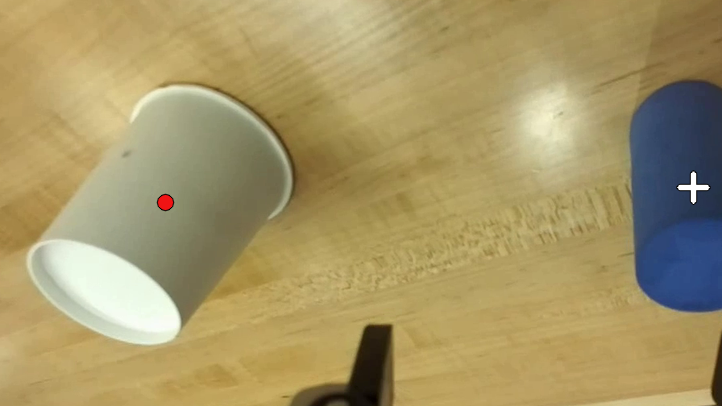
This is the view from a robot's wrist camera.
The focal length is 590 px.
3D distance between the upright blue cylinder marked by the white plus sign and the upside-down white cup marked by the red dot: 18.1 cm.
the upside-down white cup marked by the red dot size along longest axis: 11.1 cm.
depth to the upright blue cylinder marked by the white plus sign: 16.6 cm.
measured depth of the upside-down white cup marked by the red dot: 21.8 cm.
